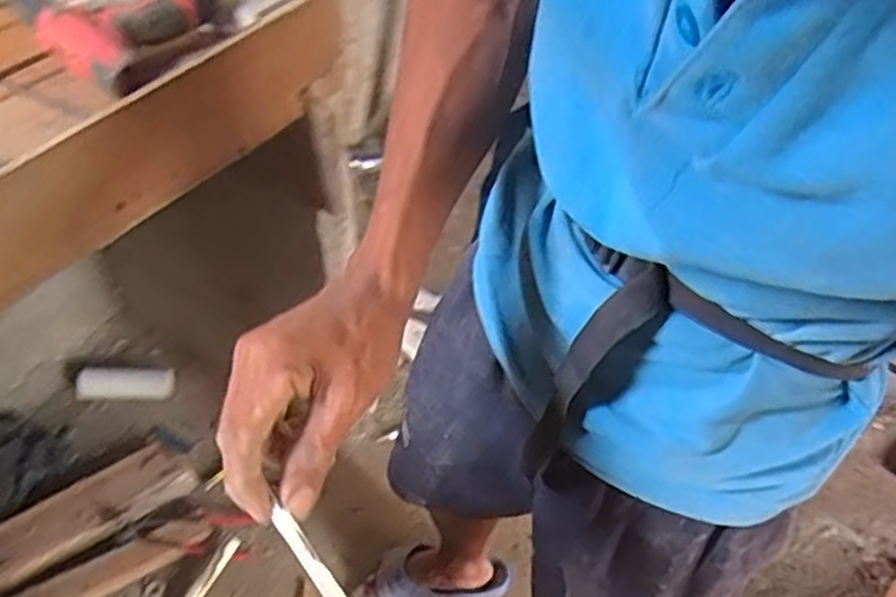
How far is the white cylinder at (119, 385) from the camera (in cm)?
154.3
